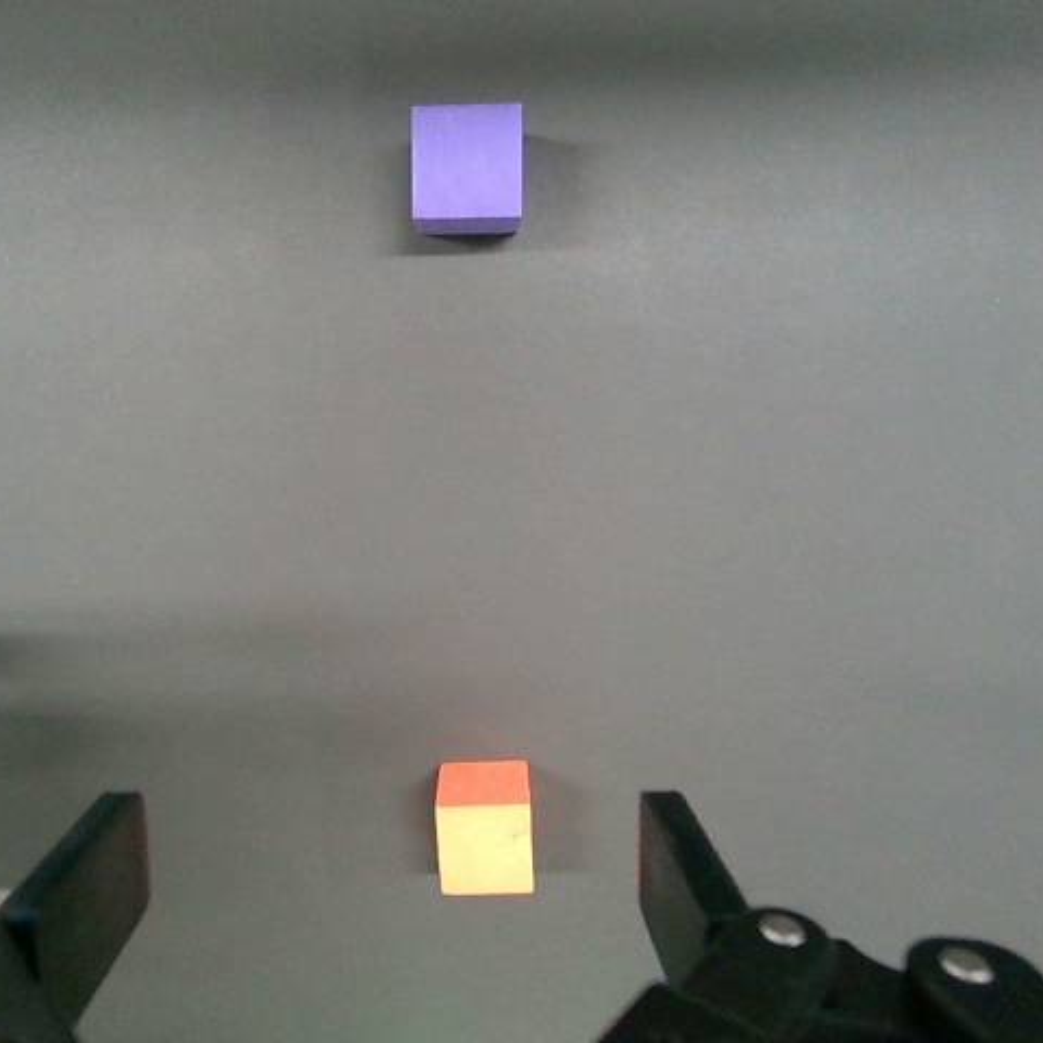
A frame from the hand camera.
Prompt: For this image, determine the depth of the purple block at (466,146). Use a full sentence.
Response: Relative to the camera, the purple block at (466,146) sits at a depth of 46.0 cm.

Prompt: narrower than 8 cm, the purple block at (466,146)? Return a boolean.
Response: True

